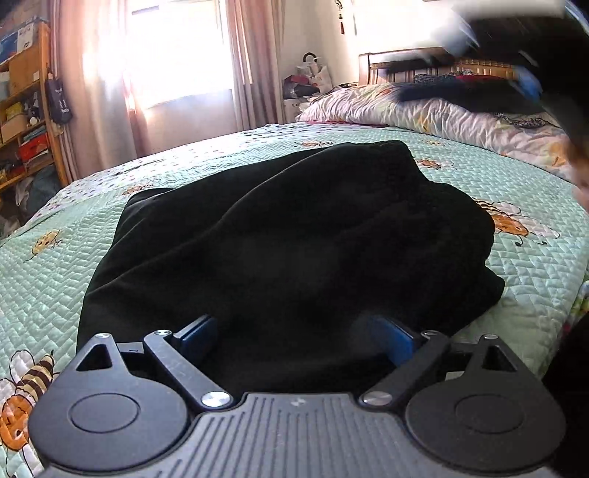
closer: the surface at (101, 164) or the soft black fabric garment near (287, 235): The soft black fabric garment near (287, 235).
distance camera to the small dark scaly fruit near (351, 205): Small dark scaly fruit not visible.
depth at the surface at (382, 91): 122 centimeters.
